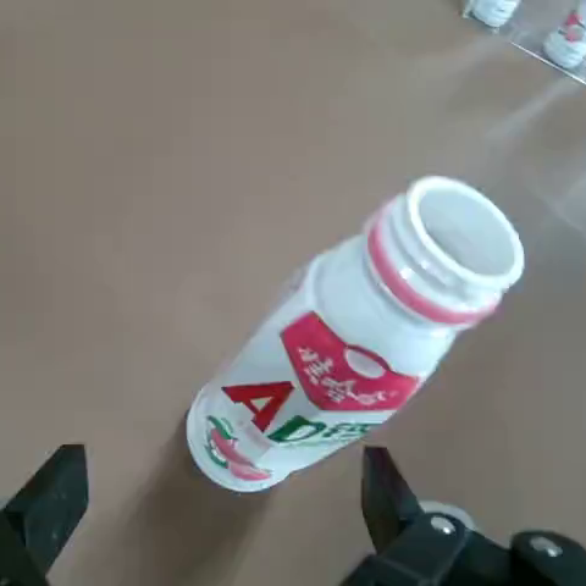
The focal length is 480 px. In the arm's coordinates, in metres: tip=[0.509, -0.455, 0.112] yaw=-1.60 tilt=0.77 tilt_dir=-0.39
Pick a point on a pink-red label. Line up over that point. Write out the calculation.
Pink-red label: at (343, 377)
Where the gripper would land: (168, 508)
Gap right in the image ≈ 0.030 m
Gap up in the image ≈ 0.021 m
Image right, in the arm's axes = (cos(yaw), sin(yaw)) = (cos(-1.60), sin(-1.60)) = (-0.029, -1.000)
Image up, in the arm's axes = (-sin(yaw), cos(yaw)) = (1.000, -0.029)
Move = gap right × image right + gap up × image up = 0.030 × (-0.029, -1.000) + 0.021 × (1.000, -0.029) = (0.020, -0.031) m
New position = tip + move = (0.509, -0.455) + (0.020, -0.031) = (0.529, -0.486) m
Distance to move = √(0.020² + (-0.031)²) = 0.037 m
Lined up before moving (within 0.02 m)? 0.037 ≥ 0.02, so no
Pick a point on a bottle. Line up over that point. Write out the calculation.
Bottle: at (365, 322)
Where the gripper would land: (168, 508)
Gap right in the image ≈ 0.028 m
Gap up in the image ≈ 0.030 m
Image right, in the arm's axes = (cos(yaw), sin(yaw)) = (cos(-1.60), sin(-1.60)) = (-0.029, -1.000)
Image up, in the arm's axes = (-sin(yaw), cos(yaw)) = (1.000, -0.029)
Move = gap right × image right + gap up × image up = 0.028 × (-0.029, -1.000) + 0.030 × (1.000, -0.029) = (0.029, -0.029) m
New position = tip + move = (0.509, -0.455) + (0.029, -0.029) = (0.538, -0.484) m
Distance to move = √(0.029² + (-0.029)²) = 0.041 m
Lined up before moving (within 0.02 m)? 0.041 ≥ 0.02, so no
